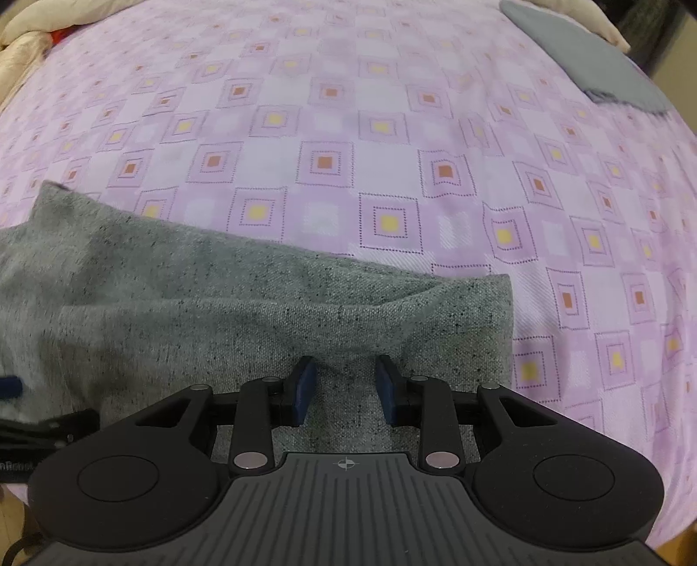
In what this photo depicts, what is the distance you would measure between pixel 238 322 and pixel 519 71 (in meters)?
0.386

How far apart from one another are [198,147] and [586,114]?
15.75 inches

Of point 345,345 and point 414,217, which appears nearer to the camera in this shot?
point 345,345

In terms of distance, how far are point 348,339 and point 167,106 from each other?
264 mm

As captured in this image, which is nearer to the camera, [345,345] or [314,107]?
[345,345]

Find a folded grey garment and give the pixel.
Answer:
(587, 65)

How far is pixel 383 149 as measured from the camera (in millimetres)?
211

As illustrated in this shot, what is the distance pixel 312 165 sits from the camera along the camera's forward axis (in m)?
0.203

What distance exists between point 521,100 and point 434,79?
9.2 centimetres

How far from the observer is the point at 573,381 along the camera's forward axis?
0.521 ft

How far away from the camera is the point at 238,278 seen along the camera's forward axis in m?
0.150

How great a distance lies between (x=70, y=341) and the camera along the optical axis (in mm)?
128

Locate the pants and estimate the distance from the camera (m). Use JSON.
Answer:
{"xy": [245, 313], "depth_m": 0.139}

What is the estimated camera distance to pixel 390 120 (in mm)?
222

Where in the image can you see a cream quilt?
(25, 39)

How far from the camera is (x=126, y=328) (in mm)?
136

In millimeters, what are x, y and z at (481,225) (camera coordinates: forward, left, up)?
(192, -84, 43)

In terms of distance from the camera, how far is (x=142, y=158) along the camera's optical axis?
20.3cm

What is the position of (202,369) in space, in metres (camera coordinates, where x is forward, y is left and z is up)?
(0.132, 0.065, -0.034)

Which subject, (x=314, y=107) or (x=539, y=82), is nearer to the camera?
(x=314, y=107)
